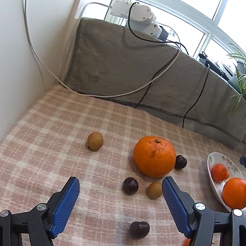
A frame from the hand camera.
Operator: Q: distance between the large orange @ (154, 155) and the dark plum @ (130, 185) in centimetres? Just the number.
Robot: 5.6
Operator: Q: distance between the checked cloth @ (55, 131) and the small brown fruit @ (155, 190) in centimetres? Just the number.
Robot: 19.0
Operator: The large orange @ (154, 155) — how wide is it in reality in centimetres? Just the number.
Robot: 7.0
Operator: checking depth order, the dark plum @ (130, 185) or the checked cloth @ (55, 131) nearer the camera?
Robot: dark plum
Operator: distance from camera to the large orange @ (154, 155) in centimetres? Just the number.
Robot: 20.3
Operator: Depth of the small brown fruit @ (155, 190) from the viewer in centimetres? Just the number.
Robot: 19.6
